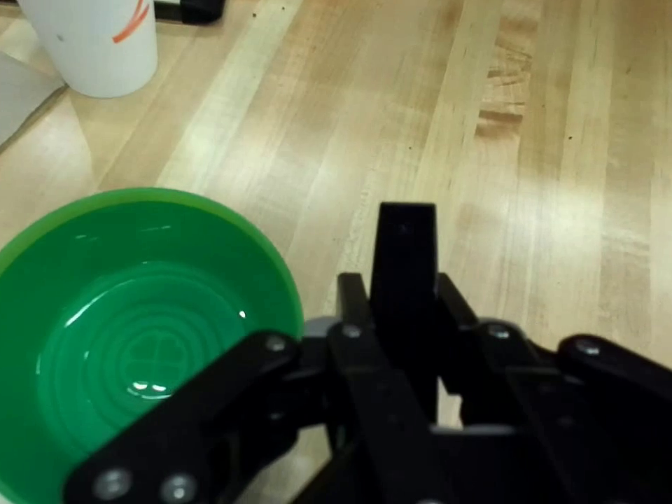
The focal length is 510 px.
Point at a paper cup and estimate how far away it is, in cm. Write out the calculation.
Pixel: (96, 32)
Edges: (45, 49), (156, 49)
Size in pixels = 156 − 45 = 111 px
Actual size ≈ 5.8 cm
Distance = focal length × actual size ÷ size in pixels = 510 × 5.8 ÷ 111 = 26.6 cm
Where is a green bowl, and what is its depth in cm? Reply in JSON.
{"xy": [131, 285], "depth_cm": 23.5}
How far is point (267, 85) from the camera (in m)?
0.319
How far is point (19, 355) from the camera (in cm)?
20.9
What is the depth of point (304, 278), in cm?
26.0
